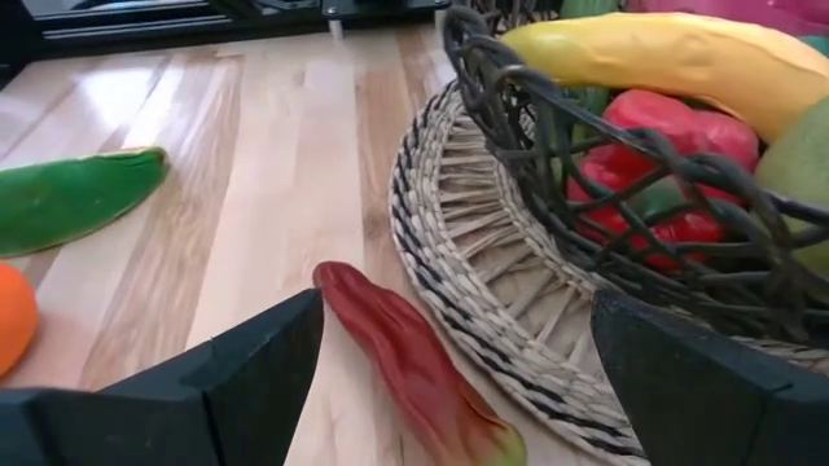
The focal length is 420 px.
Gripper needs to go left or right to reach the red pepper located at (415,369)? Left.
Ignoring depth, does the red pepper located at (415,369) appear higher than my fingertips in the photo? No.
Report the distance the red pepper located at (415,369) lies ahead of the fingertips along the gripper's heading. Around 3.8 cm.
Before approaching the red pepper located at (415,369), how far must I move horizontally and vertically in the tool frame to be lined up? Left by 1.1 cm and down by 5.0 cm.
